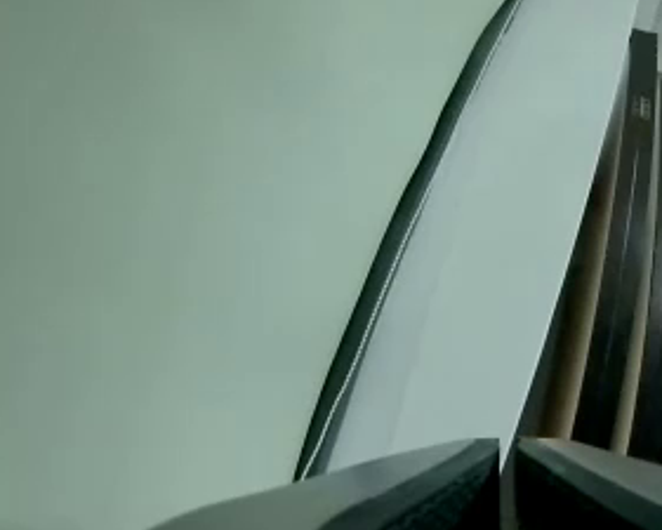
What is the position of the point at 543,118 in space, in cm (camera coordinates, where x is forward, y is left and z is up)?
(49.4, -33.2, 25.5)

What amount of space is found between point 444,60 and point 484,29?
0.16 m

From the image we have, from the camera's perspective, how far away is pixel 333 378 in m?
0.55

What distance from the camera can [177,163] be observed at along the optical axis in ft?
0.94

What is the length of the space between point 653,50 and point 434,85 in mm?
501

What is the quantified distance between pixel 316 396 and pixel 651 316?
59.0cm

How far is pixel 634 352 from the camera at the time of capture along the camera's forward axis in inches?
15.82

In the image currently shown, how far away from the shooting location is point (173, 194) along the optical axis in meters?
0.29

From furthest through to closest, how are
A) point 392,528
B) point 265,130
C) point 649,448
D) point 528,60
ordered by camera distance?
point 528,60 > point 649,448 > point 265,130 > point 392,528

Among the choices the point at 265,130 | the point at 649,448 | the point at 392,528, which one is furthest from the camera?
the point at 649,448

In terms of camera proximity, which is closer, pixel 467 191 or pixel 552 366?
pixel 552 366

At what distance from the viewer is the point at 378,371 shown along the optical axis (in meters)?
0.53

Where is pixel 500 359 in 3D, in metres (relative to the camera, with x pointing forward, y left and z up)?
(0.443, -0.223, -0.135)

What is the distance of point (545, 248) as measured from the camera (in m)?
0.44

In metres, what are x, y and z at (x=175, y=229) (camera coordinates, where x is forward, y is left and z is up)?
(0.304, 0.125, 0.027)

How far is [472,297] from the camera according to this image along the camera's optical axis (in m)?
0.48

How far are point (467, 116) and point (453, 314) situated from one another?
34.9 cm

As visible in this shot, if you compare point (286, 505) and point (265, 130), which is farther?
point (265, 130)

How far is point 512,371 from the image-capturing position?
0.43 meters

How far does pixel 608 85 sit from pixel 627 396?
1.814 feet

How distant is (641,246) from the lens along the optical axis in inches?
16.05

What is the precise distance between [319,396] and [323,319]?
0.435 ft

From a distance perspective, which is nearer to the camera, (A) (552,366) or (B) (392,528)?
(B) (392,528)
